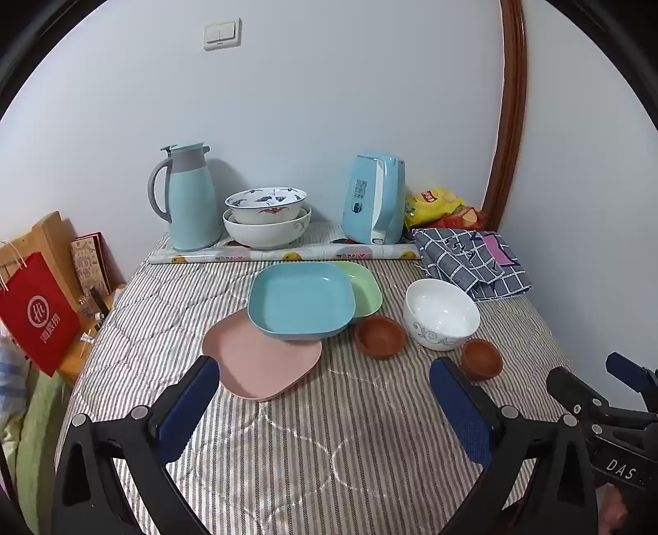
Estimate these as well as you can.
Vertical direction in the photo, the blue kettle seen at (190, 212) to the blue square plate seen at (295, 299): down.
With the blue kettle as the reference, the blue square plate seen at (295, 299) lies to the right in the picture.
